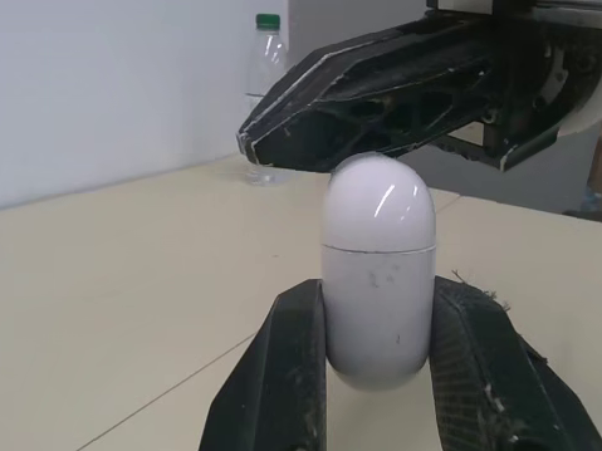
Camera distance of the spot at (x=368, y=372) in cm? Approximately 8.3 cm.
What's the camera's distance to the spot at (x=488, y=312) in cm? 7.5 cm.
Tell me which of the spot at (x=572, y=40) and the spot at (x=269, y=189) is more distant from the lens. The spot at (x=269, y=189).
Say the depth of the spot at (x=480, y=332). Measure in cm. It's roughly 7.0 cm from the lens.
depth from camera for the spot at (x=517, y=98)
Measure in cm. The depth is 12.9 cm.
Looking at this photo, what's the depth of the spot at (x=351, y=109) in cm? Around 10.1 cm.
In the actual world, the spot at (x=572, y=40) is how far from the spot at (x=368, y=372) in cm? That's roughly 9.6 cm.
